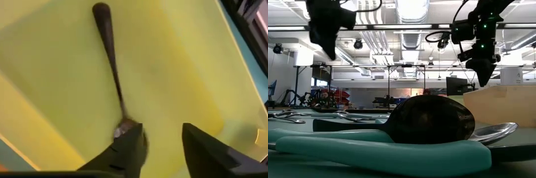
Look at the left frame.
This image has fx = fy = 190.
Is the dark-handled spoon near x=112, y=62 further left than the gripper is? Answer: yep
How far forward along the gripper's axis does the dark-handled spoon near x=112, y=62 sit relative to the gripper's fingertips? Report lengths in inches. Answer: 3.8
